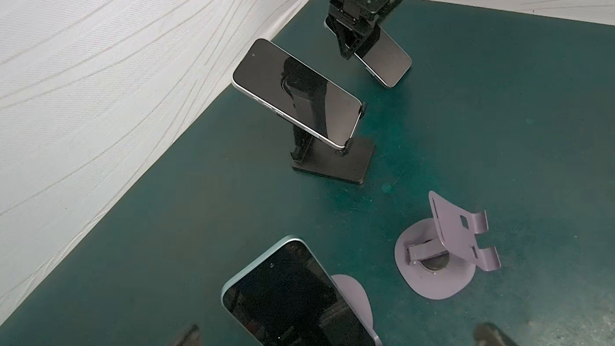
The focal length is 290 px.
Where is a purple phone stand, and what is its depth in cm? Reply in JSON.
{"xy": [428, 261], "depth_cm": 32.6}
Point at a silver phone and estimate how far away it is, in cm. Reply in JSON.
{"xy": [271, 76], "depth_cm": 33.3}
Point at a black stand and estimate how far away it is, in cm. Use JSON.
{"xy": [344, 165], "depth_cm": 41.5}
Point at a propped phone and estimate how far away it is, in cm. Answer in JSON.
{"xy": [283, 297], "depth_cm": 22.3}
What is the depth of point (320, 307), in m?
0.24
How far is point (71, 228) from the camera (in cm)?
45.8
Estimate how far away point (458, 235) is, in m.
0.28
